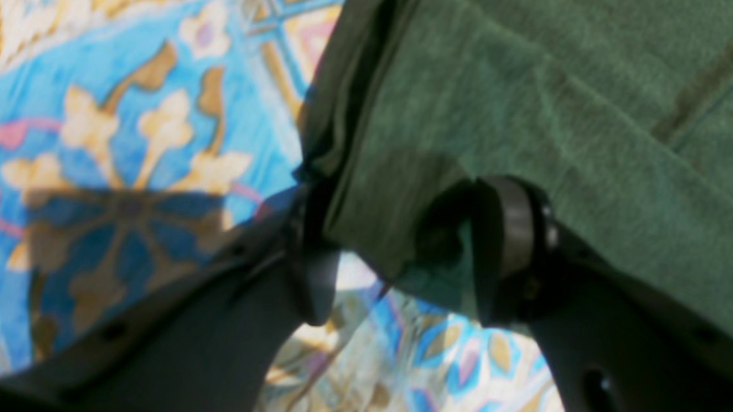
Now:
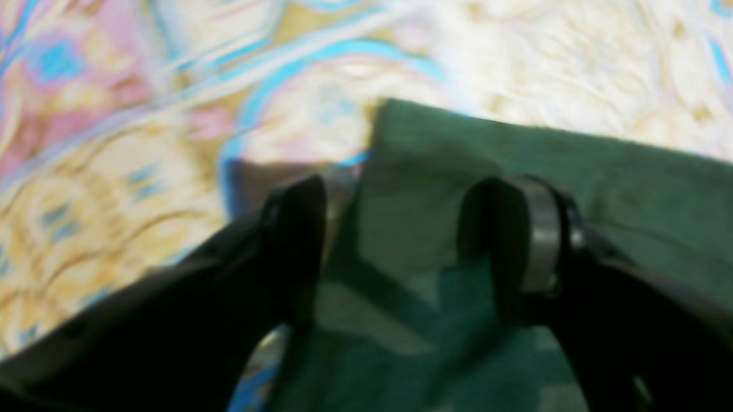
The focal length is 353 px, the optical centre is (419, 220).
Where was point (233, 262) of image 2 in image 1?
on the gripper
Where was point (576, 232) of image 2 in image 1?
on the gripper
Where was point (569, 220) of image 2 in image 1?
on the gripper
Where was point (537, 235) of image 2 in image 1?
moved
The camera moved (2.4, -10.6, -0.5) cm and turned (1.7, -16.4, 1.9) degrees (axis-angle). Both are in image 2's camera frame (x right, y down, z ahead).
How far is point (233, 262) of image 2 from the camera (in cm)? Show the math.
Match in image 1: it moves with the camera, so can't triangulate
Estimated depth ≈ 7.2 cm
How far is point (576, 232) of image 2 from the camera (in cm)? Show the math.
Match in image 1: it moves with the camera, so can't triangulate
Estimated depth ≈ 7.7 cm
